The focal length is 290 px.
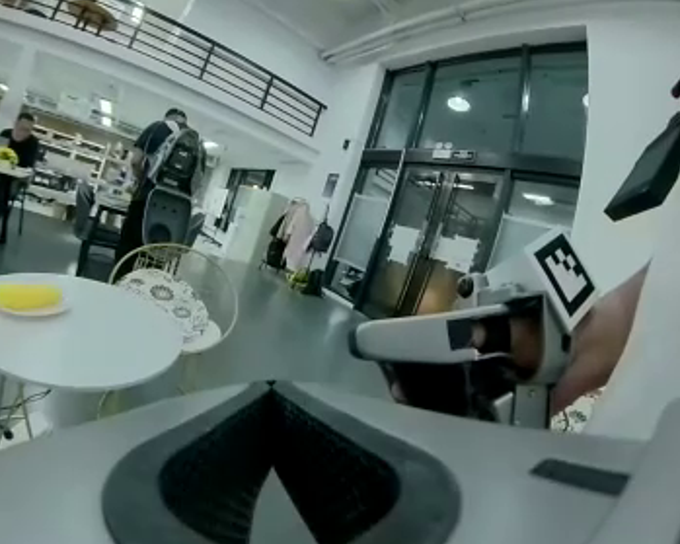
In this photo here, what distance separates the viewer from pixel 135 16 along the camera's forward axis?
2791mm

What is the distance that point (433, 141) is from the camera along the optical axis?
13.904 feet

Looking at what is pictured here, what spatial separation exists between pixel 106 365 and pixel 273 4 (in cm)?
606.4

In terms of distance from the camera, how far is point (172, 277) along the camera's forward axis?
1144 mm

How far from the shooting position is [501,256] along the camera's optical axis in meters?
3.517

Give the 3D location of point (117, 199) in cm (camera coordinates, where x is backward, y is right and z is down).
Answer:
(-173.3, -162.6, -52.0)

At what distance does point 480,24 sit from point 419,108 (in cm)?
155.7

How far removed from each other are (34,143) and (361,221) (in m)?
4.484

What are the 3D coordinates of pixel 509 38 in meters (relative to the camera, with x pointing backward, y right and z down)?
(-3.215, 2.505, -3.031)

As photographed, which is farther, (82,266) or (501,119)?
(501,119)

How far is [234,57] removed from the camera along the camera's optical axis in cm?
402.7

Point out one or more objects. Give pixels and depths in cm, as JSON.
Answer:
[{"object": "corn cob", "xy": [30, 295], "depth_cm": 38.6}]

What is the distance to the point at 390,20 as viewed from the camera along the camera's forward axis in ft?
13.265

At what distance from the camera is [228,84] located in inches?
159.24

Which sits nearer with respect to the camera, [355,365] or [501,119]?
[355,365]

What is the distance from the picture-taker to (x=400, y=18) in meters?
3.952

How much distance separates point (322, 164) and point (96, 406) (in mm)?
5048
